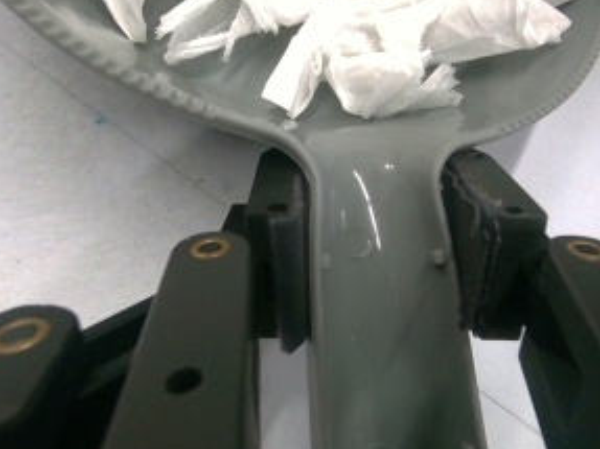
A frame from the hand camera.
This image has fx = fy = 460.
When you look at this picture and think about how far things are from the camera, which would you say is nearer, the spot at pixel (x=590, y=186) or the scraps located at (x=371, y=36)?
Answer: The scraps located at (x=371, y=36).
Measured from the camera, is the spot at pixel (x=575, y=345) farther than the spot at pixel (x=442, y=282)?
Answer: No.
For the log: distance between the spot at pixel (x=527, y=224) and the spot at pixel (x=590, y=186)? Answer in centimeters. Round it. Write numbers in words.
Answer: Nine centimetres.
